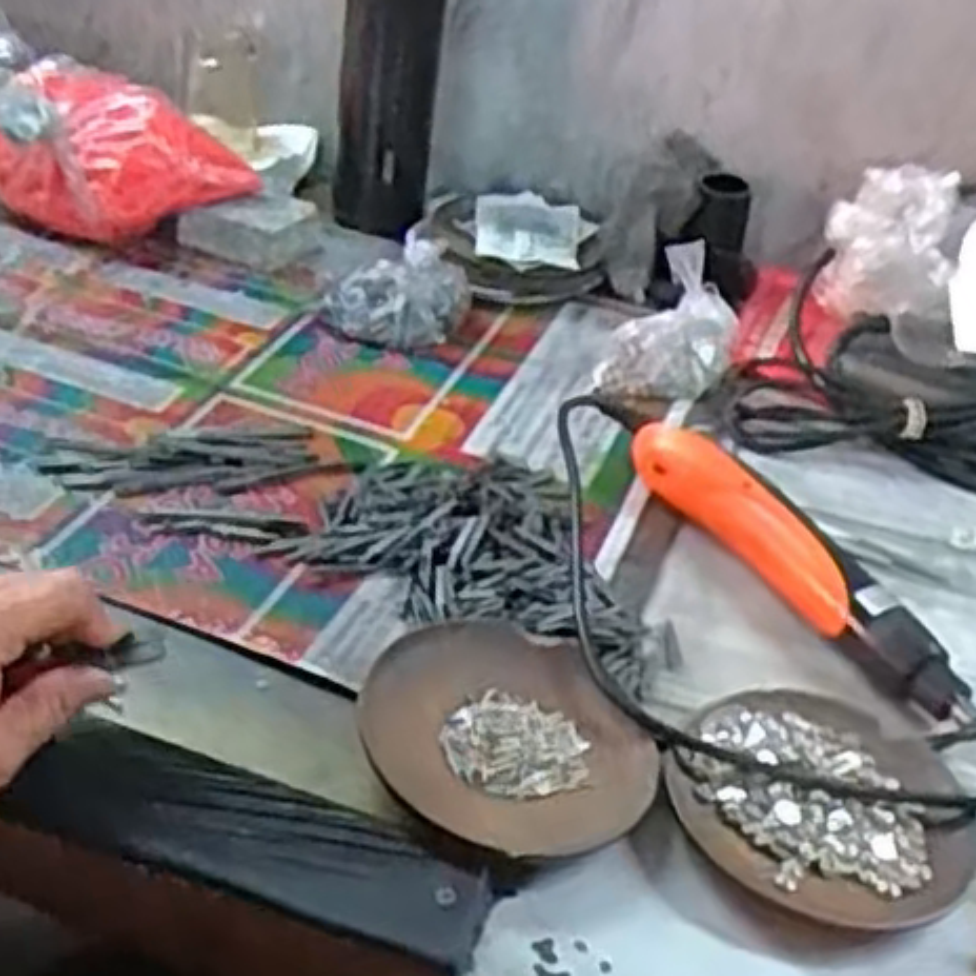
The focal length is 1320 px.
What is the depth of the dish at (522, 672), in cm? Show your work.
Edges: (362, 748), (658, 748)
Physical size: about 11.5 cm
Size in the image = 658 - 362 = 296 px
Depth = focal length * physical size / size in the image = 1320 * 11.5 / 296 = 51.3 cm
